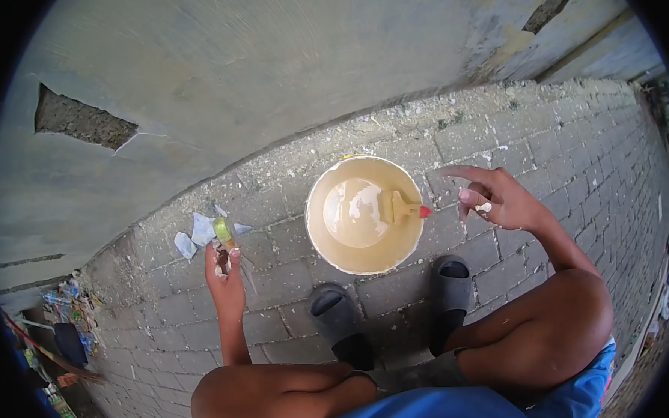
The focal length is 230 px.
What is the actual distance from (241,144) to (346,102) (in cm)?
23.6

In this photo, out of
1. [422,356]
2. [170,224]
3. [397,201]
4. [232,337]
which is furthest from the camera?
[170,224]

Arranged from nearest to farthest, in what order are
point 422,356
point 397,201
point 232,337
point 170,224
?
1. point 232,337
2. point 397,201
3. point 422,356
4. point 170,224

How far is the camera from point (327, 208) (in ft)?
1.79

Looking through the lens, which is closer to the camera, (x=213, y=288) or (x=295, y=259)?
(x=213, y=288)

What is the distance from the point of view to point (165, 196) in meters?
0.50

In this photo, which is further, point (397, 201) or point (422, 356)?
point (422, 356)

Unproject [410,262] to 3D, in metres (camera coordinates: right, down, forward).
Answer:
(0.190, 0.132, 0.544)

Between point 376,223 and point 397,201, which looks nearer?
point 397,201

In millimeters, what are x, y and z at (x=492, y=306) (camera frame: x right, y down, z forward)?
(458, 283, 513)

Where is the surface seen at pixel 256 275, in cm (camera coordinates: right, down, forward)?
(-20.6, 17.4, 56.8)

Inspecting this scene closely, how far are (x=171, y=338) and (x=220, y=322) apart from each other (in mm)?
522

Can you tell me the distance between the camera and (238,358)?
31.5cm

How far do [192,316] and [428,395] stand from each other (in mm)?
683

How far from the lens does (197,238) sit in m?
0.56

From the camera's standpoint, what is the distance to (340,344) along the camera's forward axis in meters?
0.49

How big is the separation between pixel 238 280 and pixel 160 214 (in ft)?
1.48

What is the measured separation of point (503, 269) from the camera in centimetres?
51.5

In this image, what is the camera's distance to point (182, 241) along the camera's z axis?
0.56m

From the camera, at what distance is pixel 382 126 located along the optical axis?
549 millimetres

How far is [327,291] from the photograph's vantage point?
52.7 cm

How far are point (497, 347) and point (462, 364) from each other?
79mm

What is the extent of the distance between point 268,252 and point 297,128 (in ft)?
1.02
